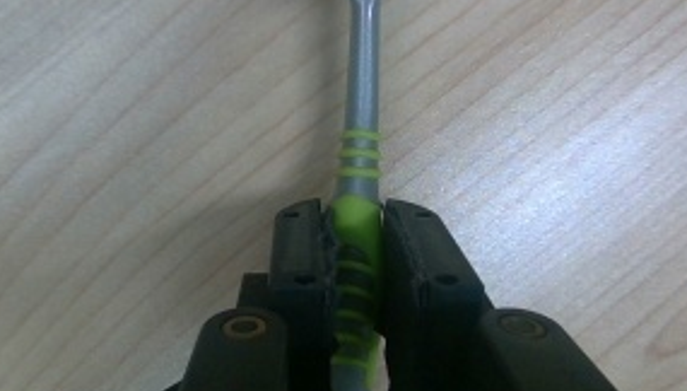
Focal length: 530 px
How far away does the spot at pixel (x=623, y=322) sit from the point where this was shot? No need to be exact. Say it as you would aloud.
one hundred twenty-five millimetres
need distance the spot at pixel (x=517, y=114) to the spot at pixel (x=623, y=322)
No need to be exact. Say it as you would aloud.
fifty-five millimetres
Is the spot at pixel (x=413, y=136) more than 70 millimetres from where the picture was taken?
yes
How much distance lies between the spot at pixel (x=654, y=49) and the spot at pixel (x=606, y=165), point to point? No need to be exact. Say it as you would aloud.
twenty-seven millimetres
If you measured straight from the spot at pixel (x=427, y=20) to the spot at pixel (x=413, y=136) with a ruler, what would you get? No need to be exact. Say it as you would aloud.
twenty-five millimetres
Is the spot at pixel (x=606, y=165) less than 80 millimetres out from the lens?
no
